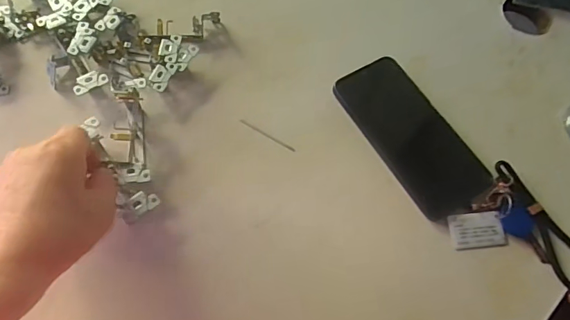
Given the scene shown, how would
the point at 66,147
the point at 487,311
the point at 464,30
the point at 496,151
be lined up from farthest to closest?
the point at 464,30 > the point at 496,151 > the point at 487,311 > the point at 66,147

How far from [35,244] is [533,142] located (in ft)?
1.482

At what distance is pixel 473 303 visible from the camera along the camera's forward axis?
38.8cm

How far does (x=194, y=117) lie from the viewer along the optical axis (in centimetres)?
42.4

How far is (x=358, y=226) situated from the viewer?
39.1 cm

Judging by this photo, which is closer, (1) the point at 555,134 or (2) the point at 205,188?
(2) the point at 205,188

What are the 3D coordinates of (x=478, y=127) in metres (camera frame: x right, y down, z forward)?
(0.198, -0.034, 0.454)

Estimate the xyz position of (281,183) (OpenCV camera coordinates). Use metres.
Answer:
(-0.004, 0.022, 0.408)

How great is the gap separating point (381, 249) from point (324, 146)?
0.107m

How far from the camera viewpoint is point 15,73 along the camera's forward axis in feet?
1.398

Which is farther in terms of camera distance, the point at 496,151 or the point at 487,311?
the point at 496,151

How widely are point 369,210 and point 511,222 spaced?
0.430ft

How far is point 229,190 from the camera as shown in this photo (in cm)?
40.3

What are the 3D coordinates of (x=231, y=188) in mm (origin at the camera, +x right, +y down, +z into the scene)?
(-50, 25, 403)

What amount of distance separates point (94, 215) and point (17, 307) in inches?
2.69

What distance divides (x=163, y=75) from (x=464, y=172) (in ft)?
0.991

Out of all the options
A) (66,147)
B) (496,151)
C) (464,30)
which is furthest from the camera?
(464,30)

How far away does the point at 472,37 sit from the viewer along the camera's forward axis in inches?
19.73

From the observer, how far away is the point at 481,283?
15.50 inches

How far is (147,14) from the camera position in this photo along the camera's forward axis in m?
0.466

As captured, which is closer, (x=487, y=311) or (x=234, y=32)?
(x=487, y=311)

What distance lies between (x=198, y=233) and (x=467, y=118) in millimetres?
297

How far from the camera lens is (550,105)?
0.466m
